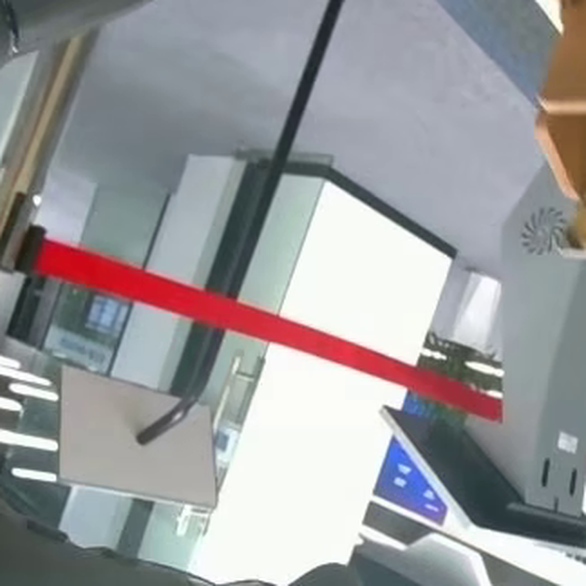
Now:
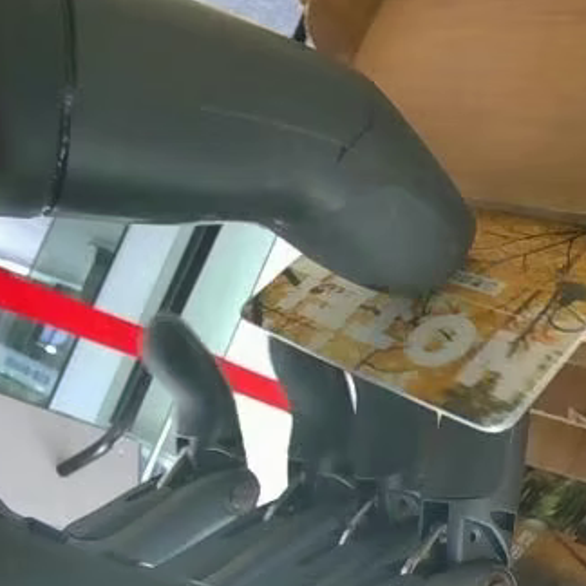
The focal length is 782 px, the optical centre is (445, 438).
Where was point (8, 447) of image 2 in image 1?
[89, 418]
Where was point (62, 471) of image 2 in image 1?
[141, 440]
